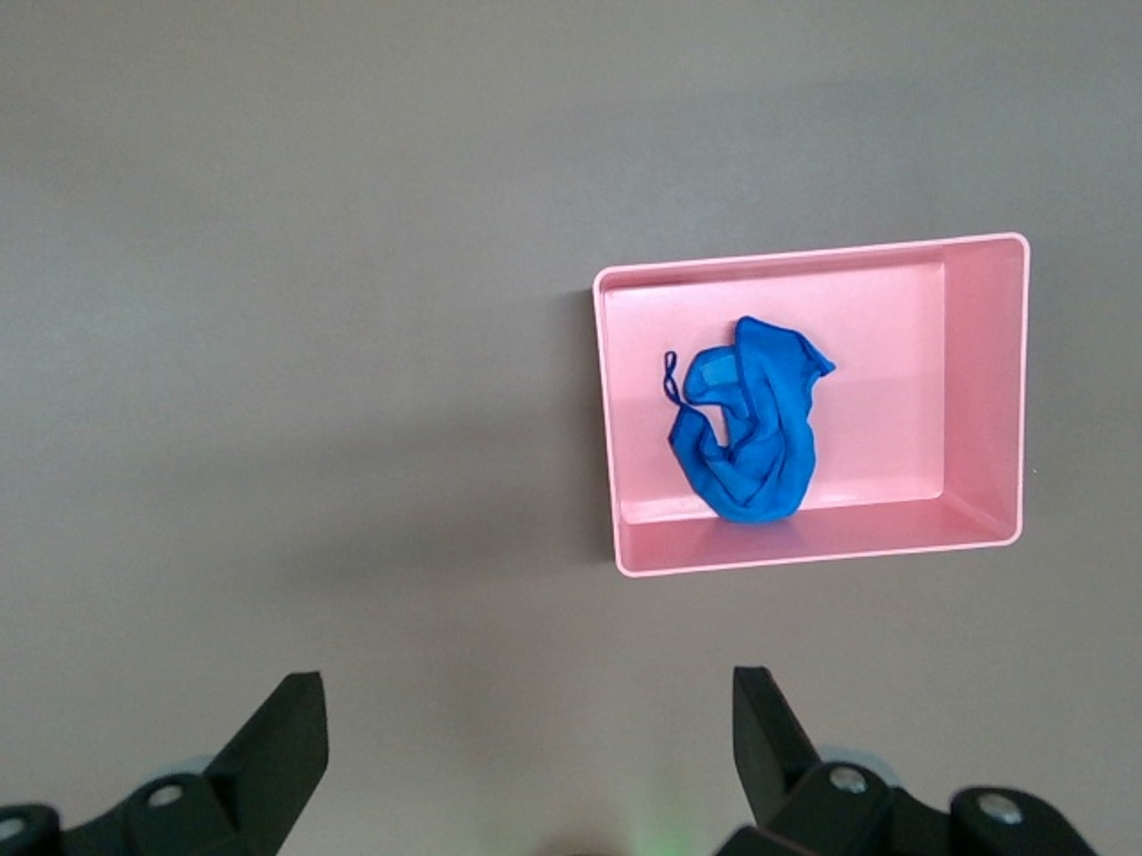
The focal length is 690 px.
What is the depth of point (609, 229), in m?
0.597
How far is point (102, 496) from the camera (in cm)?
65.1
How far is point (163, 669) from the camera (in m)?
0.683
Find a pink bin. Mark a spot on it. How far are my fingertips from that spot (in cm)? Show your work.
Where the fingertips would meet: pixel (530, 682), depth ≈ 16.4 cm
Pink bin: pixel (918, 321), depth ≈ 60.6 cm
Ahead = object depth - fingertip depth = 60.6 - 16.4 = 44.2 cm
Right of the fingertips ≈ 31.3 cm
Down from the fingertips ≈ -15.6 cm
Distance = √(ahead² + right² + down²) = √(44.2² + 31.3² + (-15.6)²) = 56.4 cm
